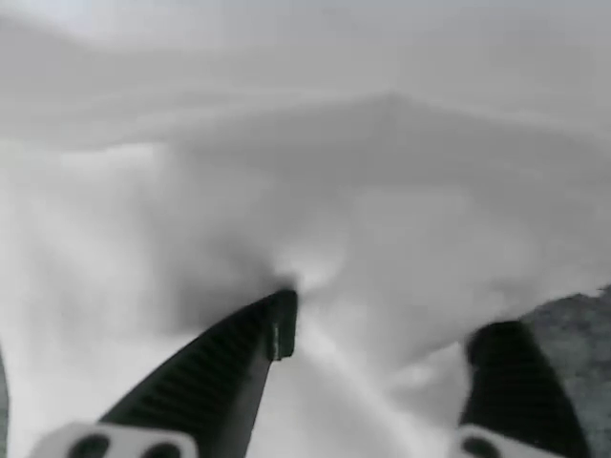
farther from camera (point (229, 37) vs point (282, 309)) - Point (282, 309)
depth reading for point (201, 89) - 0.102 m
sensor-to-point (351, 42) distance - 0.094 m
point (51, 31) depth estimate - 0.099 m
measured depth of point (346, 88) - 0.102 m
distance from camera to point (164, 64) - 0.100 m
